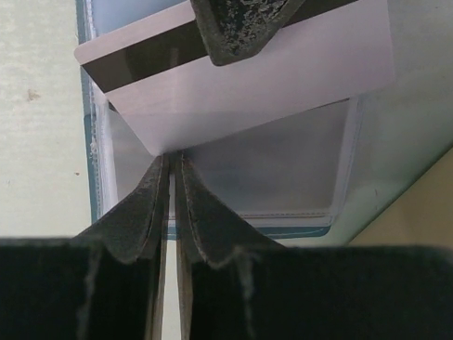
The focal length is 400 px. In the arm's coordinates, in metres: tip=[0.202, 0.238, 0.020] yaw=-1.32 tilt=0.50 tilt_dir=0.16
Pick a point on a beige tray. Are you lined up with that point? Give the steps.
Beige tray: pixel (446, 197)
Going straight down, the gripper lands at: (169, 149)
Gap right in the image ≈ 0.103 m
Gap up in the image ≈ -0.012 m
Image right, in the arm's axes = (cos(yaw), sin(yaw)) = (cos(-1.32), sin(-1.32)) = (0.248, -0.969)
Image up, in the arm's axes = (-sin(yaw), cos(yaw)) = (0.969, 0.248)
Move = gap right · image right + gap up · image up = 0.103 · (0.248, -0.969) + (-0.012) · (0.969, 0.248) = (0.014, -0.103) m
Target = tip + move = (0.202, 0.238) + (0.014, -0.103) = (0.216, 0.135) m
Length of the move = √(0.014² + (-0.103)²) = 0.104 m
Lined up (within 0.02 m)? 0.104 ≥ 0.02, so no
